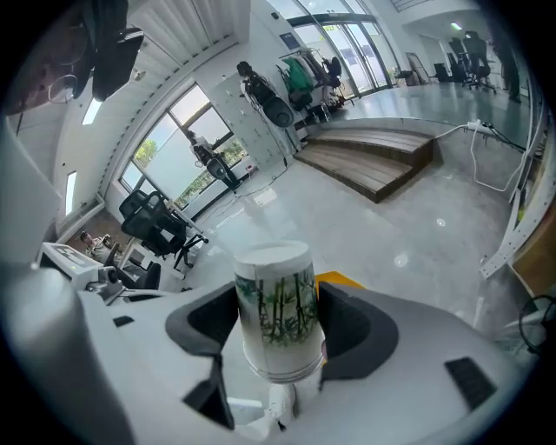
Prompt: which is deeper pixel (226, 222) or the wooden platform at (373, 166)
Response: Pixel (226, 222).

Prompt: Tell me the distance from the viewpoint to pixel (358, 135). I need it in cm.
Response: ~104.1 cm.

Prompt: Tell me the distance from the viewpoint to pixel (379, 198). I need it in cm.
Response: ~66.8 cm.

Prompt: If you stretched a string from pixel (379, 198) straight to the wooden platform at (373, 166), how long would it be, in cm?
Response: ~28.6 cm.

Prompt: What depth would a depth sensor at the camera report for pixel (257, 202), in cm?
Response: ~166.9 cm.

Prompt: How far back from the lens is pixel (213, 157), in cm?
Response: ~231.8 cm.

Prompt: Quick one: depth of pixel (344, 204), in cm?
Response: ~83.9 cm.

